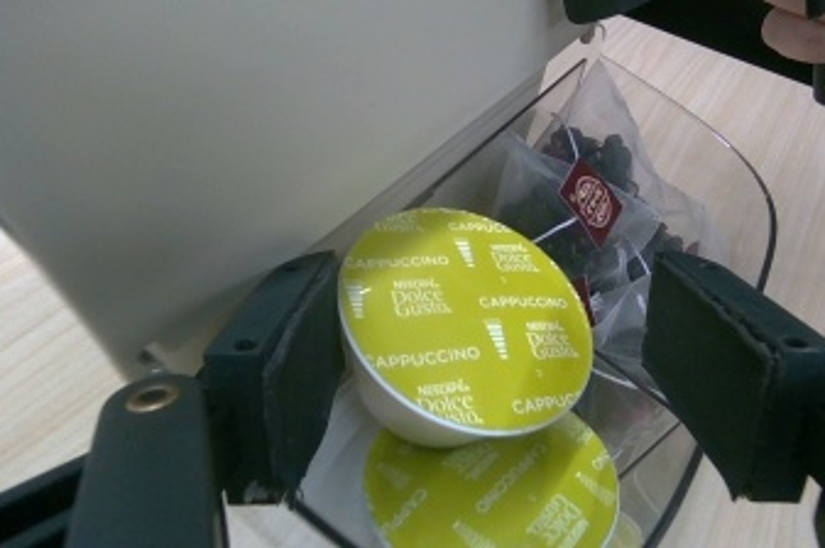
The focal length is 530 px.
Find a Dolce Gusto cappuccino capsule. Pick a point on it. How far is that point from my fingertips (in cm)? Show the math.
Where the fingertips would meet: pixel (488, 290), depth ≈ 11.4 cm
Dolce Gusto cappuccino capsule: pixel (466, 326), depth ≈ 11.0 cm
Forward = object depth - fingertip depth = 11.0 - 11.4 = -0.4 cm
Right of the fingertips ≈ -0.5 cm
Down from the fingertips ≈ 0.7 cm
Straight-line distance = √(forward² + right² + down²) = √((-0.4)² + (-0.5)² + 0.7²) = 0.9 cm
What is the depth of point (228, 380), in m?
0.063
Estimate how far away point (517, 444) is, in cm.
11.8
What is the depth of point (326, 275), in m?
0.084
